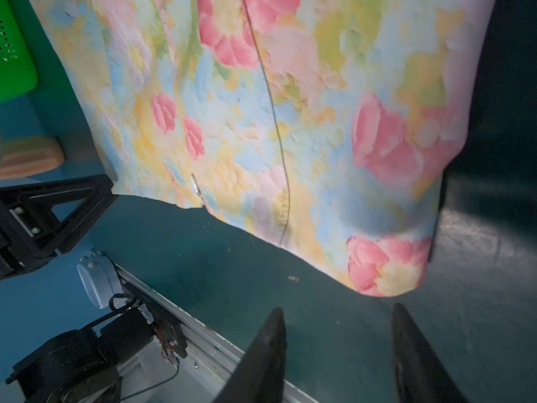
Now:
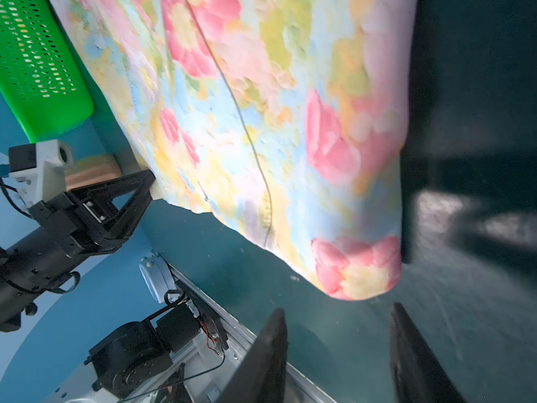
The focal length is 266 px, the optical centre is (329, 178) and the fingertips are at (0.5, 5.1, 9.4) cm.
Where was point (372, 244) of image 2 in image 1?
[414, 243]
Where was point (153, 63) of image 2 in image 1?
[150, 43]
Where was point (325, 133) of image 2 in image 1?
[385, 136]
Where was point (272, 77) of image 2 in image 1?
[318, 76]
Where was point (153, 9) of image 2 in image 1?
out of view
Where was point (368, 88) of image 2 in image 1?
[442, 99]
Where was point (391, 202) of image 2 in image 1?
[433, 205]
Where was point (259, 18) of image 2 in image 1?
[317, 18]
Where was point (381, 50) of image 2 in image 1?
[460, 67]
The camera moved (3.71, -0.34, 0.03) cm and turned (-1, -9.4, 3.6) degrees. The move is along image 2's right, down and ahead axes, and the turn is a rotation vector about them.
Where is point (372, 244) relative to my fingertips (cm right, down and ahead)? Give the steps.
Same point in image 1: (414, 243)
Lens distortion: small
With the camera's turn undone = (414, 243) rotated by (1, 9.4, -3.6) degrees = (469, 235)
Disparity in x = 469 - 372 = 97 px
Pixels from centre = 469 - 329 = 140 px
Depth = (focal length * move right - pixels from centre * move ahead) / disparity = (266 * 3.71 - 140 * 0.03) / 97 = (986.86 - 4.2) / 97 = 982.66 / 97 = 10.1 cm
Right of the camera ≈ 1.6 cm
Down from the camera ≈ 2.3 cm
Offset = (right, down, depth) - fingertips = (1.6, 2.3, 10.1) - (0.5, 5.1, 9.4) = (1.1, -2.8, 0.7) cm
Would closing now pinch that exact spot? no
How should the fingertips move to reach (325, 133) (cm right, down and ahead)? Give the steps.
Same point in image 1: (385, 136)
Lens distortion: small
With the camera's turn undone = (385, 136) rotated by (1, 9.4, -3.6) degrees = (430, 124)
Disparity in x = 430 - 325 = 105 px
Pixels from centre = 430 - 329 = 101 px
Depth = (focal length * move right - pixels from centre * move ahead) / disparity = (266 * 3.71 - 101 * 0.03) / 105 = (986.86 - 3.03) / 105 = 983.83 / 105 = 9.4 cm
Right of the camera = (x - centre x) * depth / focal length = (325 - 329) * 9.4 / 266 = -0.1 cm
Down from the camera = (y - centre y) * depth / focal length = (133 - 178) * 9.4 / 266 = -1.6 cm
Offset = (right, down, depth) - fingertips = (-0.1, -1.6, 9.4) - (0.5, 5.1, 9.4) = (-0.6, -6.7, 0.0) cm
Would closing now pinch that exact spot? no
